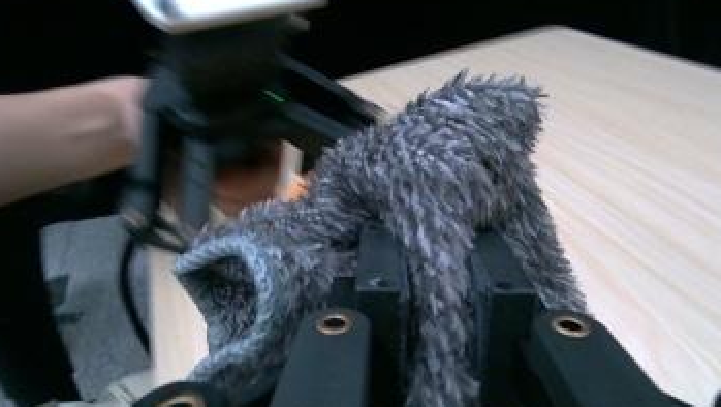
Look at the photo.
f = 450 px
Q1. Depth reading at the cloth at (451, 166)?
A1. 87 millimeters or so.

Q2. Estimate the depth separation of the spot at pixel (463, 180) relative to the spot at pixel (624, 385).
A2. I'd say 33 millimeters.

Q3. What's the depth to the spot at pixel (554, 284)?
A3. 96 millimeters.

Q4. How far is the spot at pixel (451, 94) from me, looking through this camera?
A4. 97 millimeters from the camera.

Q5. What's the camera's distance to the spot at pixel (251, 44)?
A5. Close to 193 millimeters.

